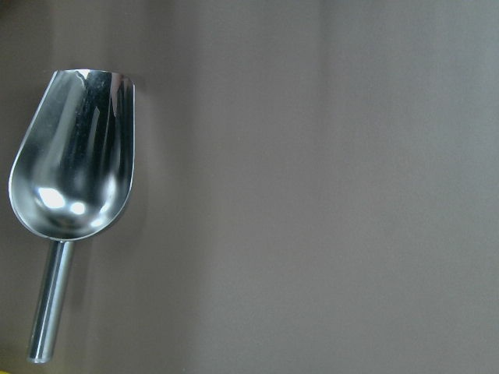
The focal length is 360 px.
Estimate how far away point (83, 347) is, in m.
0.329
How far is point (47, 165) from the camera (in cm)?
28.4
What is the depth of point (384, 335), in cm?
31.8
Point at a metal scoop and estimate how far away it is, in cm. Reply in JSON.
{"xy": [70, 182], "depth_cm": 28.4}
